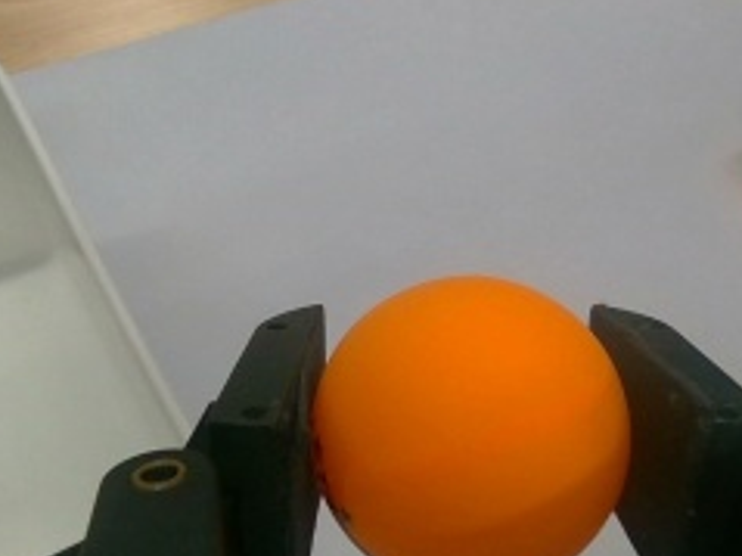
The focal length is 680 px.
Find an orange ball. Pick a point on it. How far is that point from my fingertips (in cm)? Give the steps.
Where the fingertips would meet: pixel (448, 366), depth ≈ 11.2 cm
Orange ball: pixel (473, 420), depth ≈ 7.9 cm
Ahead = object depth - fingertip depth = 7.9 - 11.2 = -3.3 cm
Right of the fingertips ≈ 0.0 cm
Down from the fingertips ≈ 0.6 cm
Straight-line distance = √(ahead² + right² + down²) = √((-3.3)² + 0.0² + 0.6²) = 3.4 cm
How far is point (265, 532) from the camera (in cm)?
7.8
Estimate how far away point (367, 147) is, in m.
0.334
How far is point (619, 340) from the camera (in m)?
0.096
